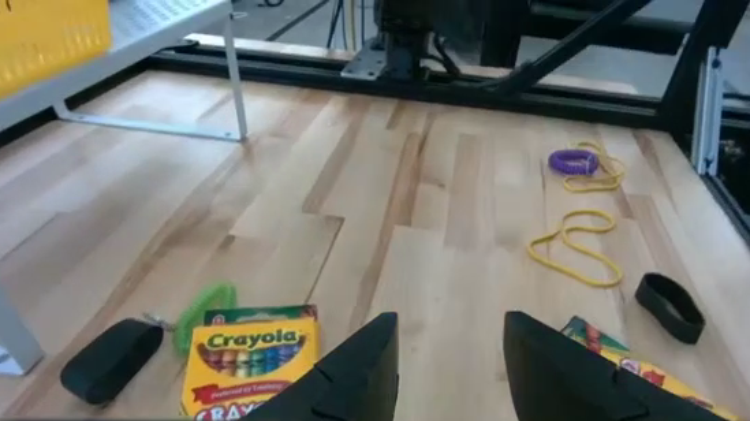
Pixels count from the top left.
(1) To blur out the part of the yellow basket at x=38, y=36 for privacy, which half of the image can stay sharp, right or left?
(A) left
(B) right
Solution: B
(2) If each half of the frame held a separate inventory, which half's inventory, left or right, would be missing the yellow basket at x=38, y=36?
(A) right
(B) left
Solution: A
